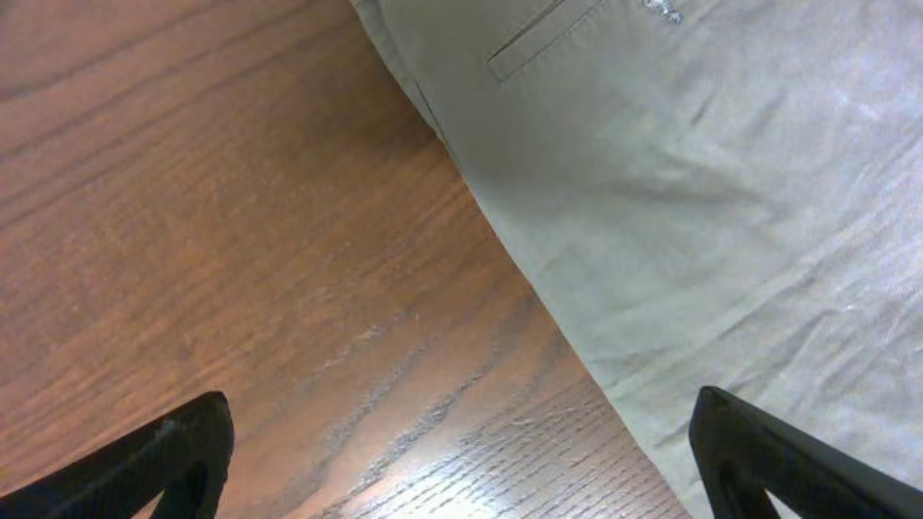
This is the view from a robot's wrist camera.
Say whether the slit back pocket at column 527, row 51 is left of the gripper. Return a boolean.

False

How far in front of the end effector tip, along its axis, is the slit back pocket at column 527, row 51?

It's 13.6cm.

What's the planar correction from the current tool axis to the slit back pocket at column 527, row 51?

The gripper should go 2.8cm to the right and 6.9cm up.

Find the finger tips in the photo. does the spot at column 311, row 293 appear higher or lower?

The spot at column 311, row 293 is higher in the photo.

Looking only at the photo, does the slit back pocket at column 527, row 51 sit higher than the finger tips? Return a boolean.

True.

